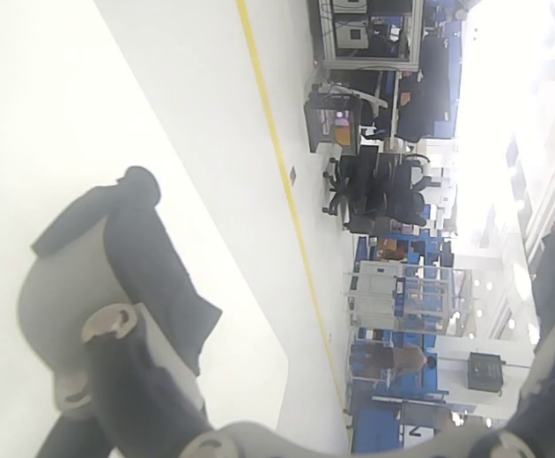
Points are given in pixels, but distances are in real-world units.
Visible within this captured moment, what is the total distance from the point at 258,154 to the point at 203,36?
2.525ft

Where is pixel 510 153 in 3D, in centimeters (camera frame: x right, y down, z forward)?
(349.5, -112.4, 518.0)

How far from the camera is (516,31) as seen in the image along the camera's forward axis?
13.157 ft

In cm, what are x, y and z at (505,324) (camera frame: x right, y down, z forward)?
(387.6, 163.2, 608.9)

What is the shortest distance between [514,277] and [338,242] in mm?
3262

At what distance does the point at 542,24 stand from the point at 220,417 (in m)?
5.636

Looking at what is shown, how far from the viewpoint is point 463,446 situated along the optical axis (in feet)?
0.202

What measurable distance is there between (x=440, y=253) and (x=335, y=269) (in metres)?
2.725

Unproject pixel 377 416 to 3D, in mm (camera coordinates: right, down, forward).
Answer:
(1717, 3055, 6493)

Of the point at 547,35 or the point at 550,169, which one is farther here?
the point at 550,169

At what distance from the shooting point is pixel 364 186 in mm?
4171

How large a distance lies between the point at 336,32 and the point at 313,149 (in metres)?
1.002

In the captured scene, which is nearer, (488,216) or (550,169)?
(550,169)

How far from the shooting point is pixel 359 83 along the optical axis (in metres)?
3.396

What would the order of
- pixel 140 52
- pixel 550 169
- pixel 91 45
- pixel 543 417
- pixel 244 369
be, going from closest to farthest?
pixel 543 417
pixel 91 45
pixel 244 369
pixel 140 52
pixel 550 169

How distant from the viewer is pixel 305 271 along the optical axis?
3.550 metres

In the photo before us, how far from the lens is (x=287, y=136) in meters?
2.820

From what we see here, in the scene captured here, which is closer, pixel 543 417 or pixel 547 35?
pixel 543 417

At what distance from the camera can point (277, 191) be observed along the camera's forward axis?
2708 mm

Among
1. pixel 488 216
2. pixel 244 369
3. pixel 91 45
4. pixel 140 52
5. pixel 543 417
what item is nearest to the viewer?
pixel 543 417

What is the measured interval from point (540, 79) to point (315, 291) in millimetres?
3779

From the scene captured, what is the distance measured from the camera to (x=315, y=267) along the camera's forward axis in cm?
393.2

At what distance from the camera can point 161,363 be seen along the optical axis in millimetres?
86
